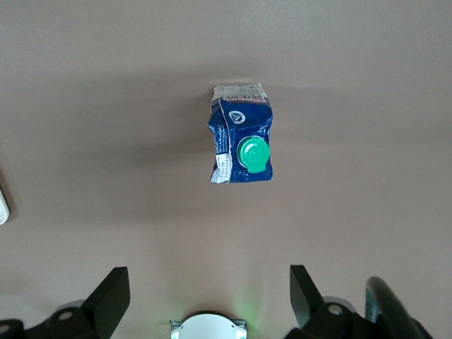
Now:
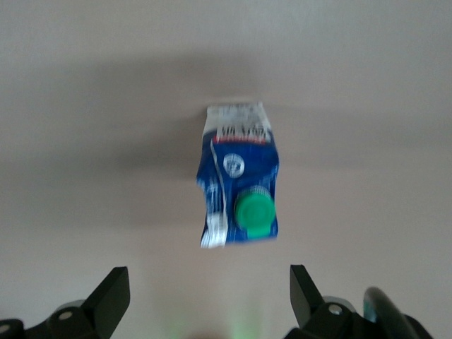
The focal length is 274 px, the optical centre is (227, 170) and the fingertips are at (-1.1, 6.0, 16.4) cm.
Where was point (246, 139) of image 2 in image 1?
[246, 100]
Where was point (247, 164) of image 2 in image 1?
[247, 116]
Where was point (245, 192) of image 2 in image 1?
[246, 138]
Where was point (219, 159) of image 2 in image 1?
[225, 112]
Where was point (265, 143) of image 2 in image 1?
[262, 102]
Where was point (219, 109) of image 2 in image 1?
[224, 87]
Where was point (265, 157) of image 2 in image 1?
[262, 112]
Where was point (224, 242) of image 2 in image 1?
[228, 179]
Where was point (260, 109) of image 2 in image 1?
[259, 87]
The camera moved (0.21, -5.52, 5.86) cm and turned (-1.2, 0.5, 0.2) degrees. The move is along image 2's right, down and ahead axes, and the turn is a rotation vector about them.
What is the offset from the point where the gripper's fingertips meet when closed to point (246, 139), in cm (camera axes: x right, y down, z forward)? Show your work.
Match in image 1: (246, 100)
Lens distortion: small
Without the rotation = (246, 100) rotated by (1.2, -0.5, -0.2) degrees = (243, 94)
Parallax in y = 94 - 139 = -45 px
Pixels from centre = 94 - 170 = -76 px
Depth = (focal length * move down - pixels from centre * move ahead) / parallax = (274 * (-5.52) - (-76) * 5.86) / (-45) = (-1512.48 - (-445.36)) / (-45) = -1067.12 / (-45) = 23.7 cm
Right of the camera = (x - centre x) * depth / focal length = (246 - 227) * 23.7 / 274 = 1.6 cm
Down from the camera = (y - centre y) * depth / focal length = (139 - 170) * 23.7 / 274 = -2.7 cm
Offset = (right, down, depth) - fingertips = (1.6, -2.7, 23.7) - (-1.1, 6.0, 16.4) = (2.7, -8.7, 7.3) cm
Would closing now pinch that exact spot? no
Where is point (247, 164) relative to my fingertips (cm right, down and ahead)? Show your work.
Match in image 1: (247, 116)
Lens distortion: small
Without the rotation = (247, 116) rotated by (1.2, -0.5, -0.2) degrees = (244, 110)
Parallax in y = 110 - 164 = -54 px
Pixels from centre = 110 - 170 = -60 px
Depth = (focal length * move down - pixels from centre * move ahead) / parallax = (274 * (-5.52) - (-60) * 5.86) / (-54) = (-1512.48 - (-351.6)) / (-54) = -1160.88 / (-54) = 21.5 cm
Right of the camera = (x - centre x) * depth / focal length = (247 - 227) * 21.5 / 274 = 1.6 cm
Down from the camera = (y - centre y) * depth / focal length = (164 - 170) * 21.5 / 274 = -0.5 cm
Offset = (right, down, depth) - fingertips = (1.6, -0.5, 21.5) - (-1.1, 6.0, 16.4) = (2.7, -6.5, 5.1) cm
Would closing now pinch that exact spot? no
